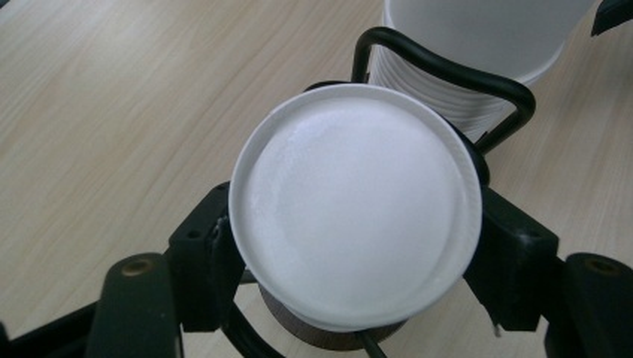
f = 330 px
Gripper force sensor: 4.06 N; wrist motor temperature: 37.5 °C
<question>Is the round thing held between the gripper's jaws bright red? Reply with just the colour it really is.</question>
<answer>White</answer>
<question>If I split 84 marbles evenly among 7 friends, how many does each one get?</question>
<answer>Each friend gets 12 marbles.</answer>
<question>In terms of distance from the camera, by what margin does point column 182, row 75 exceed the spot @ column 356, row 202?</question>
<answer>approx. 18.5 cm</answer>
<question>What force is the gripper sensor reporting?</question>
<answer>The gripper force sensor reads 4.06 N.</answer>
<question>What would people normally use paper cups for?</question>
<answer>Holding drinks</answer>
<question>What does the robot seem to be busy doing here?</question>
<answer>Gripping a cup</answer>
